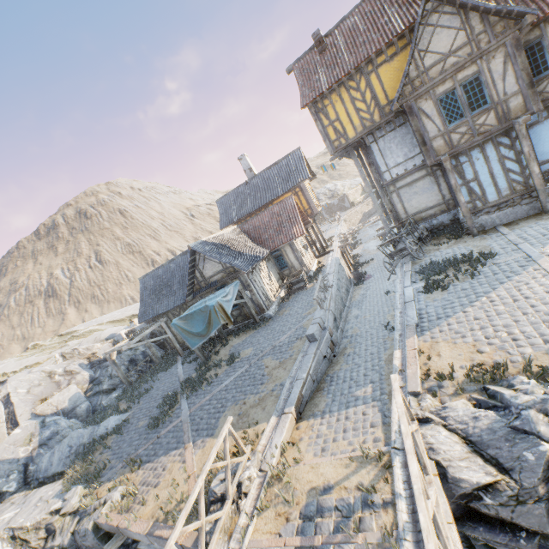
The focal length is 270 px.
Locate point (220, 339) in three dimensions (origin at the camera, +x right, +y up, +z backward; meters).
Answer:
(-3.55, -4.22, -17.88)

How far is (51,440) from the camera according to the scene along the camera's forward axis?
46.2ft

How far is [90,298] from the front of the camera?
66812 millimetres

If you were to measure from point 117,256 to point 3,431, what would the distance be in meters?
67.8

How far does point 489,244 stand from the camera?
38.1ft

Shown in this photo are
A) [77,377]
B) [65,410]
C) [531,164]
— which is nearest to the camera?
[531,164]

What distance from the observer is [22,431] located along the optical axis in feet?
47.5

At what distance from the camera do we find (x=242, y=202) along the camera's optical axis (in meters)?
27.3

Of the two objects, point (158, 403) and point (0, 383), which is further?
point (0, 383)

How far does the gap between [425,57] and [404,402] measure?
1372 centimetres

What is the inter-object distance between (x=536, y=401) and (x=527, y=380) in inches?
25.1

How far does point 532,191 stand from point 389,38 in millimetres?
9536

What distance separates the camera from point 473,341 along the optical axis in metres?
7.21

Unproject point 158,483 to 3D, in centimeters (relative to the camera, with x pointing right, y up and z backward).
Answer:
(-357, -642, -844)

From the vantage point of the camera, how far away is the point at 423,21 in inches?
440

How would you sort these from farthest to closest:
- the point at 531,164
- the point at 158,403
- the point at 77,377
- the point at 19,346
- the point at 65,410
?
the point at 19,346, the point at 77,377, the point at 65,410, the point at 158,403, the point at 531,164

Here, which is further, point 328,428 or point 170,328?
point 170,328

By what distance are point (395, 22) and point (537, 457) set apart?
17.2 m

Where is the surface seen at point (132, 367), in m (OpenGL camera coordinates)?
(-10.95, -7.18, -21.17)

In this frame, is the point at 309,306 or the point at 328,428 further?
the point at 309,306

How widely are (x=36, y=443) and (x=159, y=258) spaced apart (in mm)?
63602

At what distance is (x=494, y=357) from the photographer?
21.2ft

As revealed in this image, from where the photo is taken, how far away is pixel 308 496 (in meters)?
5.56
